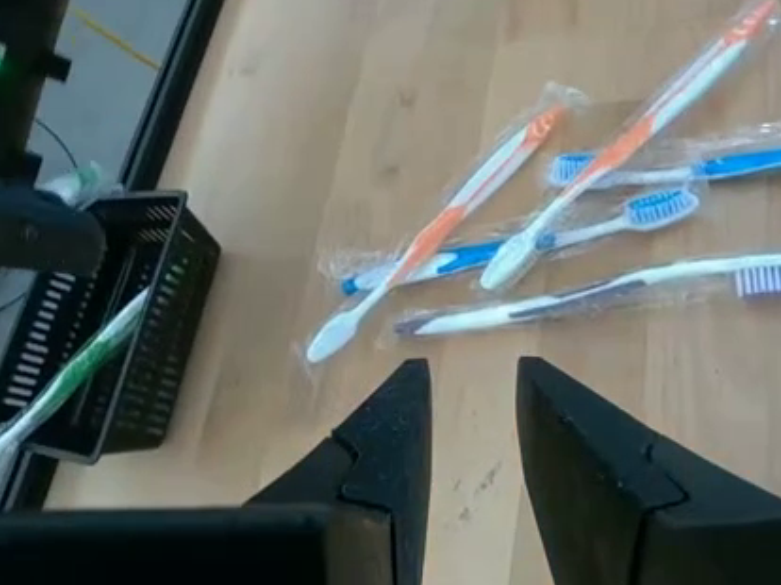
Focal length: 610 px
1. For someone standing behind the camera and looking the same way, is the black basket at (140, 219) to their right or left?
[1] left
[2] right
1
2. If this photo were mirrored horizontally, on which side of the gripper would the white toothbrush at (661, 208) appear, right or left?
[1] left
[2] right
1
3. If the gripper moved left, as seen from its wrist camera, would that carry it toward the white toothbrush at (661, 208)?
[1] yes
[2] no
2
